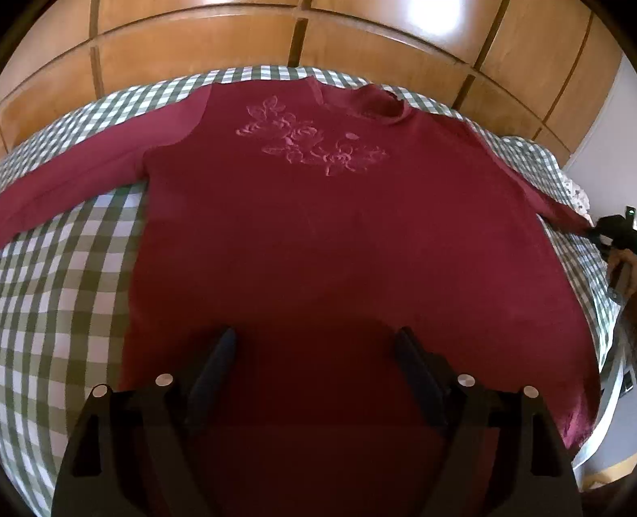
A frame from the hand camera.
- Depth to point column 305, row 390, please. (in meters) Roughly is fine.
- 0.10 meters.
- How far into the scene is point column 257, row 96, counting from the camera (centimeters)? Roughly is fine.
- Close to 21 centimeters.
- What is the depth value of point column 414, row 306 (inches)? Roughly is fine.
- It's 5 inches away.
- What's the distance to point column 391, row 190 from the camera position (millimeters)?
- Roughly 172 millimeters.
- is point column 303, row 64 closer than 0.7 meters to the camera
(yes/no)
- yes
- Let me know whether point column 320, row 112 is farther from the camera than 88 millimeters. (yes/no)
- yes
